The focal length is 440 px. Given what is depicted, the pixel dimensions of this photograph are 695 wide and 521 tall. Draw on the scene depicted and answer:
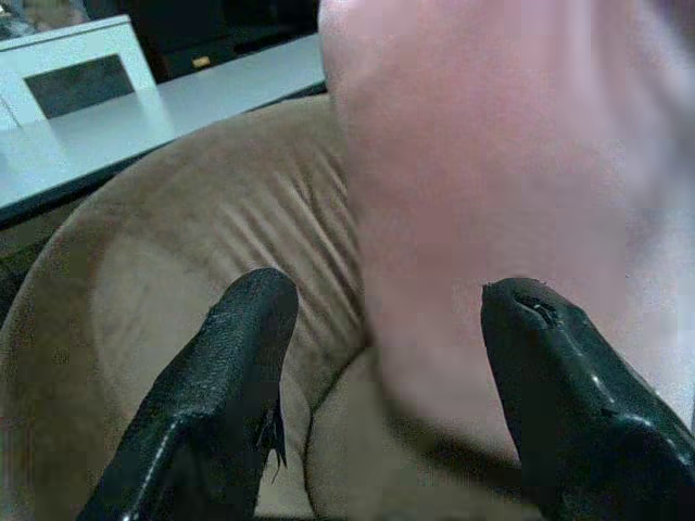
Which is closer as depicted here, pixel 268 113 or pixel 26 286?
pixel 26 286

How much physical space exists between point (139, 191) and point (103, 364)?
0.768 ft

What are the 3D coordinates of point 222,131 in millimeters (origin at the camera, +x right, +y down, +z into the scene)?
(-185, -180, 629)

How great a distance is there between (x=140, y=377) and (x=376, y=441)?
1.033ft

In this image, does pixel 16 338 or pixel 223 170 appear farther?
pixel 223 170

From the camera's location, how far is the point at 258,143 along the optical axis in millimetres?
630

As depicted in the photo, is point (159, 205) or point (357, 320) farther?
point (357, 320)

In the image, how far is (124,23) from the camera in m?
1.150

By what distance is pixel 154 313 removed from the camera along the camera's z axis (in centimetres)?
43.2

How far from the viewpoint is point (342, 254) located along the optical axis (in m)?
0.661

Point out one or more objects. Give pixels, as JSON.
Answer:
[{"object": "pink pillow", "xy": [489, 195]}]

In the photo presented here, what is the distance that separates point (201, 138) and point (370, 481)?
0.496m

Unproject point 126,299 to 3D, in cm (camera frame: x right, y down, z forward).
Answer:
(-21.8, 3.8, 42.6)

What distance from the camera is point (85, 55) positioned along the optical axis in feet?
3.607

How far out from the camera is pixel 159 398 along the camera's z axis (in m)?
0.061

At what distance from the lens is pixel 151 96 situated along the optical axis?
1.030 metres

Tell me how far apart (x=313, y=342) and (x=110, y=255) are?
28.0 centimetres

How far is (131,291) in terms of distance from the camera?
435mm
